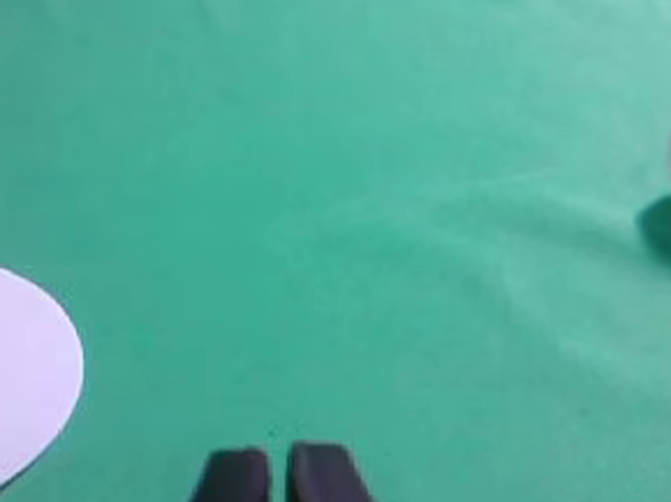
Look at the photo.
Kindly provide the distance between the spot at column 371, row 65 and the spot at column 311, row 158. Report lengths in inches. 3.2
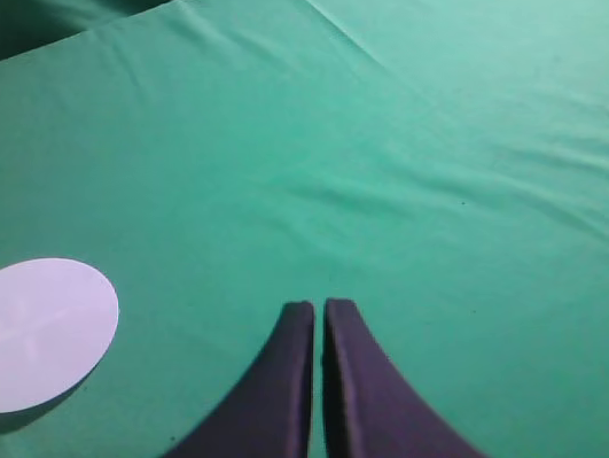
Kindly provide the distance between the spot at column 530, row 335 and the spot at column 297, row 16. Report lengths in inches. 17.9
